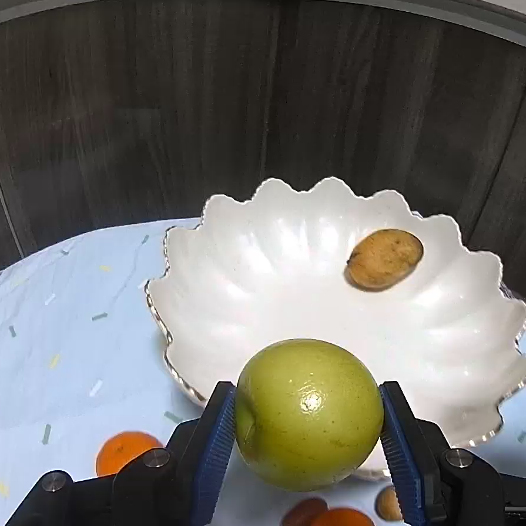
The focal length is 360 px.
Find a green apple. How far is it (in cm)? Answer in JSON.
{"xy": [309, 415], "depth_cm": 8.6}
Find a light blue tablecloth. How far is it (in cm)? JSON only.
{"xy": [17, 368], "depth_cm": 21.9}
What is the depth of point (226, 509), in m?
0.188
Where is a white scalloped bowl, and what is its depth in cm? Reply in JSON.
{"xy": [216, 310], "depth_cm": 28.2}
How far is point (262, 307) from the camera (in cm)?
30.4
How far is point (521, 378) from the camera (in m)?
0.204
